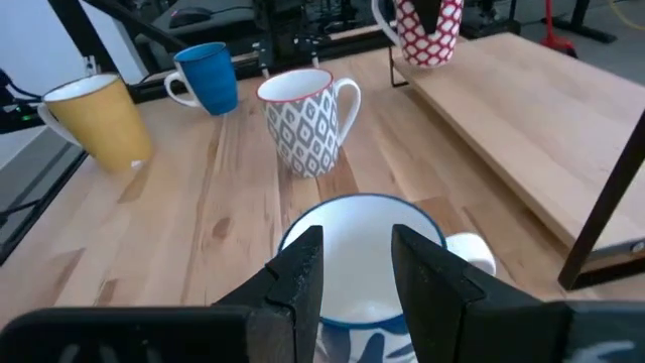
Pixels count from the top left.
**Considering only the image's vertical axis, to reach the red-patterned mug at (428, 19), which way does the white handle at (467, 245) need to move?**
up

**Down or up — which way should the gripper shift in the frame to retreat from the patterned mug at (364, 336)?**
up

**Looking at this shot, are the fingertips on the right side of the grey-patterned mug at (305, 111)? (yes/no)**
yes

**When the grey-patterned mug at (305, 111) is moved to the white handle, does it go right or left in the photo?**
right

